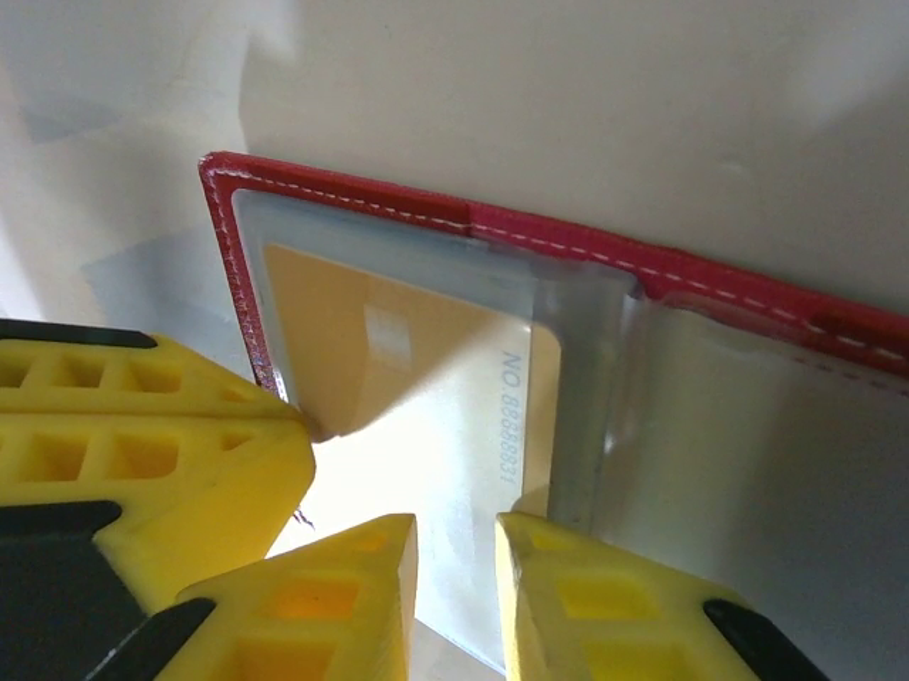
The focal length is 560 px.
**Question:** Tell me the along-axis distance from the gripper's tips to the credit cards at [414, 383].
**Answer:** About 6 millimeters.

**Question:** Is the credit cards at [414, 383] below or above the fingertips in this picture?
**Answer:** Above.

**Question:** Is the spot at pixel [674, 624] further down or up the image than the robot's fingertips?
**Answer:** Down.

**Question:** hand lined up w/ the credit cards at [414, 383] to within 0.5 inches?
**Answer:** no

